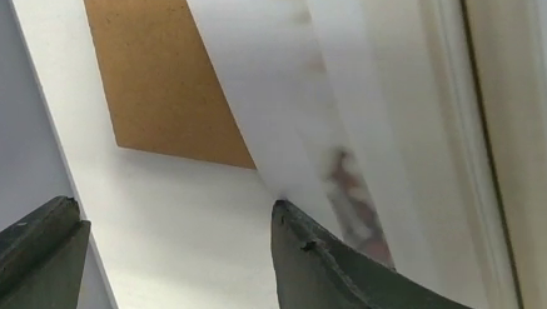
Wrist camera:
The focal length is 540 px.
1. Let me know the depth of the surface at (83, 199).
0.176 meters
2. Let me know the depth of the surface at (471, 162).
0.122 meters
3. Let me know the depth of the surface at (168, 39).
0.132 meters
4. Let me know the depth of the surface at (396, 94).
0.119 meters
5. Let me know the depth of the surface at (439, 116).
0.118 meters
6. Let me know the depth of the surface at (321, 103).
0.126 meters
